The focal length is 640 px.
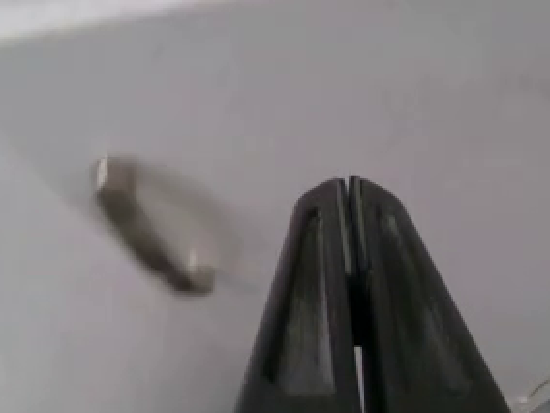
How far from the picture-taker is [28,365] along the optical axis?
1.02 m

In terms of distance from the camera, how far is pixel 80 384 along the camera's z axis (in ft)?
3.25

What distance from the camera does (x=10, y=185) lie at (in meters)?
1.16

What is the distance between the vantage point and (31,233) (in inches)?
43.82

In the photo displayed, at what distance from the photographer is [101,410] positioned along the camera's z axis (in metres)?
0.97

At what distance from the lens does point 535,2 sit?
171 millimetres

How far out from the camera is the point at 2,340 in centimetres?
105.1

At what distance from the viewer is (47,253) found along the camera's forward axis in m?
1.09

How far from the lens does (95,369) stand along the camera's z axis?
3.256 ft
